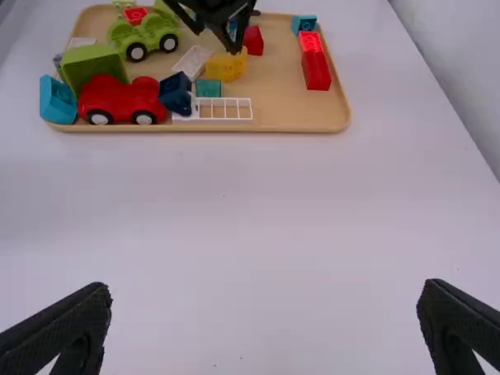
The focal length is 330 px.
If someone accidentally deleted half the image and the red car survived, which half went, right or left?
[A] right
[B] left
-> A
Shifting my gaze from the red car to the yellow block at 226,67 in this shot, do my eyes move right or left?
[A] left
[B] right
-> B
